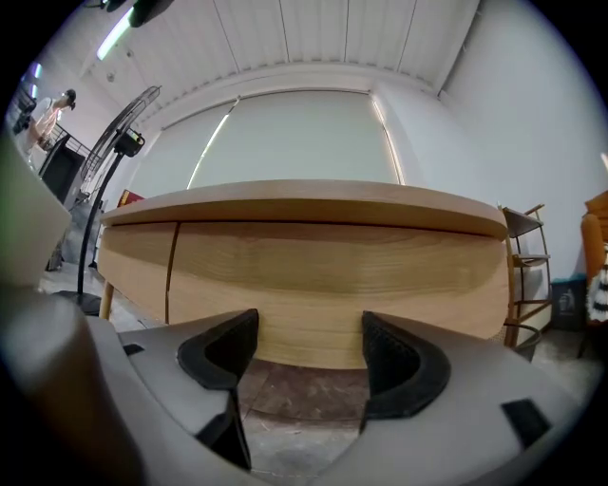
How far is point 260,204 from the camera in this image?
87 mm

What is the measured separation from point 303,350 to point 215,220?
0.394 ft

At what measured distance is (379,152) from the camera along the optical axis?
101.0cm

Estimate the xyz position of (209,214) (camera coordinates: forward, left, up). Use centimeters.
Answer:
(9.9, 7.8, 2.1)

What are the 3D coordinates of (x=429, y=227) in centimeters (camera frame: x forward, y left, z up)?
(9.6, -9.8, 1.1)

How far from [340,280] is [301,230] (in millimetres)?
49

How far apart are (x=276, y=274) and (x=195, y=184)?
1.458 metres

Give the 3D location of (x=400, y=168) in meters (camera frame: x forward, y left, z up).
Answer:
(0.953, -0.723, 0.576)

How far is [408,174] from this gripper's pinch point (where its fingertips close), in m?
1.181

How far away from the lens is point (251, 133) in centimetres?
113.9

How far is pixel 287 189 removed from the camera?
97 millimetres

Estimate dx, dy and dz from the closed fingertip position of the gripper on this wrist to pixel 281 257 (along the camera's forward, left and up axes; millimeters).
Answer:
(2, 14, 40)

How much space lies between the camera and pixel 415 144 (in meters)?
0.780

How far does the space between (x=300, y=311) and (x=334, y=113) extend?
1.743 m

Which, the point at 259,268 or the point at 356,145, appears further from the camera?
the point at 356,145

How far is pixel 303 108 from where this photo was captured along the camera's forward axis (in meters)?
1.207

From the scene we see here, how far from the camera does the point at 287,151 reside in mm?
1041

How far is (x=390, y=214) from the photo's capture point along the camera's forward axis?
0.090m

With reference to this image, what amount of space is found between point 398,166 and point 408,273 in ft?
4.107

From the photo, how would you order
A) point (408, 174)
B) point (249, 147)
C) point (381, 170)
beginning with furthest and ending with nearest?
1. point (249, 147)
2. point (381, 170)
3. point (408, 174)

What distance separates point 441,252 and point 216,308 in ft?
0.616

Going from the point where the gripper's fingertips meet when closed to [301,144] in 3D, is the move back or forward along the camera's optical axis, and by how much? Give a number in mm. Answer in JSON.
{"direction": "forward", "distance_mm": 947}

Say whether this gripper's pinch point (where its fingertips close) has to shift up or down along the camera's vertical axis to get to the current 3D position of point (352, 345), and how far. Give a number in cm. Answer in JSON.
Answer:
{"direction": "down", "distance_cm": 1.8}

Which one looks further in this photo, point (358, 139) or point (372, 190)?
point (358, 139)

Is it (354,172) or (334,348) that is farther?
(354,172)

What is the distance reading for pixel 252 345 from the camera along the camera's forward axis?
0.250 feet

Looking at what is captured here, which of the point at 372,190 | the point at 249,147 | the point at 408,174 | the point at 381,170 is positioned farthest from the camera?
the point at 249,147
